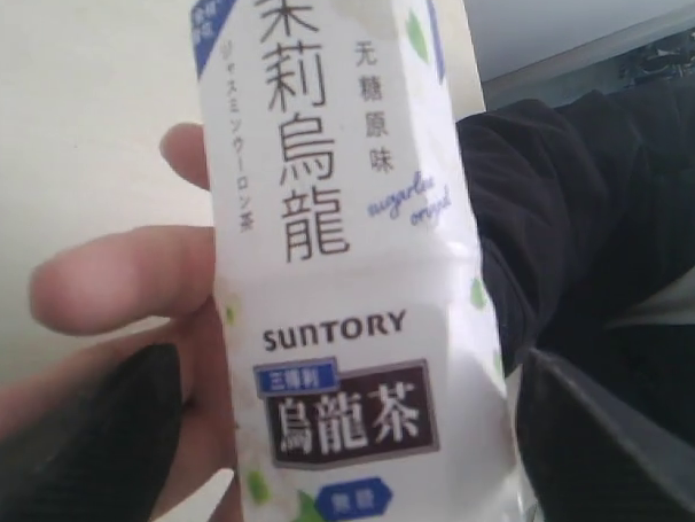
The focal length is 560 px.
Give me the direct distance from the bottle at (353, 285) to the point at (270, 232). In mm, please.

About 17 mm apart.

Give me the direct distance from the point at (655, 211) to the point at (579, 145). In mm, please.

About 116 mm apart.

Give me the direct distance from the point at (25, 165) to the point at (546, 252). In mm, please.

About 304 mm apart.

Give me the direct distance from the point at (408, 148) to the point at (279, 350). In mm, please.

About 40 mm apart.

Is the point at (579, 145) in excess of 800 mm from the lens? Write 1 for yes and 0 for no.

0

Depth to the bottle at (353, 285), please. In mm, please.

The bottle at (353, 285) sits about 91 mm away.

